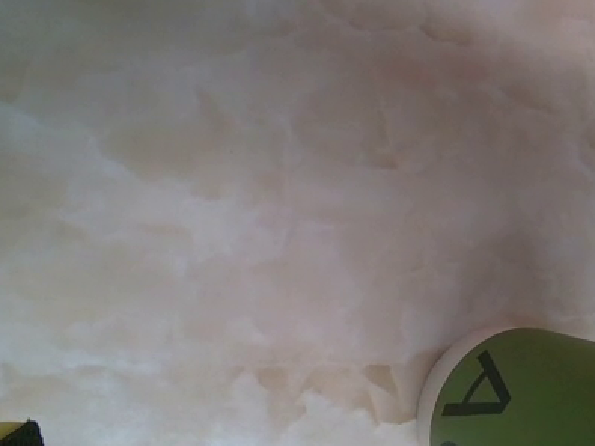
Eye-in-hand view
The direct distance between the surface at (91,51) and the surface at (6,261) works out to 6.0 centimetres.
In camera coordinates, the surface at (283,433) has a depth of 18.6 centimetres.
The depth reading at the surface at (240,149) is 17.5 centimetres.
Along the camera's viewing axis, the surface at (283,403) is 18.5 centimetres out.
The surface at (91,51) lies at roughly 16.1 centimetres from the camera.
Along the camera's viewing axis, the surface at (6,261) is 16.0 centimetres out.
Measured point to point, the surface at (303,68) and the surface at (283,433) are 11.3 centimetres apart.
